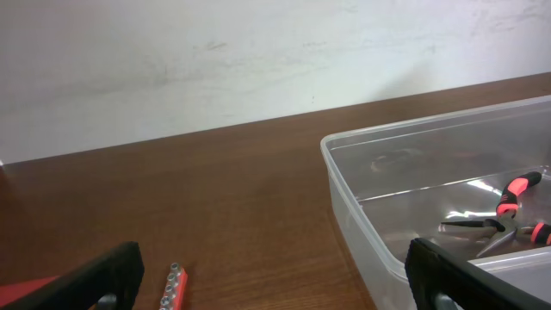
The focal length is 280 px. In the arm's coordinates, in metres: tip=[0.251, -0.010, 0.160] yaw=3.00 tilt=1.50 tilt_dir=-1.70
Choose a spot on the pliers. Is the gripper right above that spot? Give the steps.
Pliers: pixel (502, 228)
Where the gripper would land: below the picture
Offset right in the picture ~ 0.210 m
Offset up in the picture ~ 0.140 m
Picture right, in the arm's axes = (cos(yaw), sin(yaw)) = (cos(3.00), sin(3.00)) = (-0.990, 0.141)
Picture up, in the arm's axes = (-sin(yaw), cos(yaw)) = (-0.141, -0.990)
Move = offset right * picture right + offset up * picture up = 0.210 * (-0.990, 0.141) + 0.140 * (-0.141, -0.990) = (-0.228, -0.109) m
Goal = tip + move = (0.251, -0.010) + (-0.228, -0.109) = (0.023, -0.119) m
Length of the move = sqrt((-0.228)**2 + (-0.109)**2) = 0.253 m
Lined up (within 0.02 m)? 0.253 >= 0.02, so no
